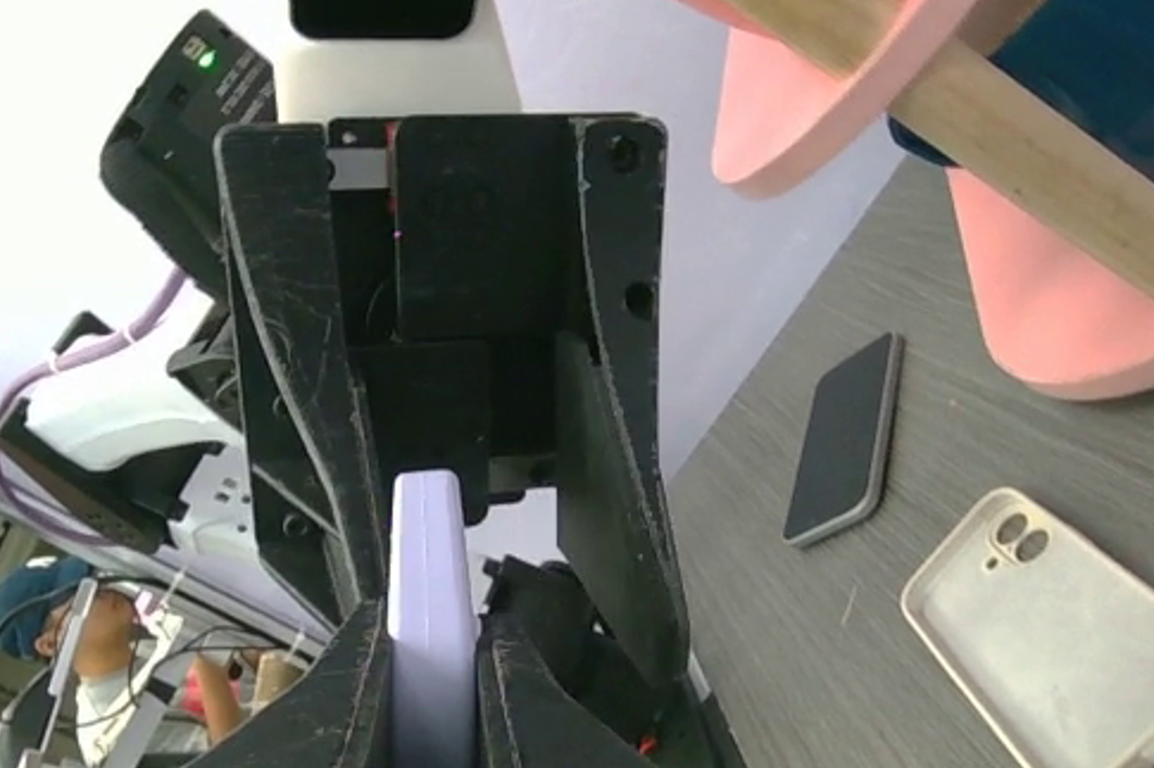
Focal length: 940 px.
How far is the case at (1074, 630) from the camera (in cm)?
35.4
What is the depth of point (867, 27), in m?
0.303
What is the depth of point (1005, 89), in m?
0.310
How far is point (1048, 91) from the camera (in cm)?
35.9
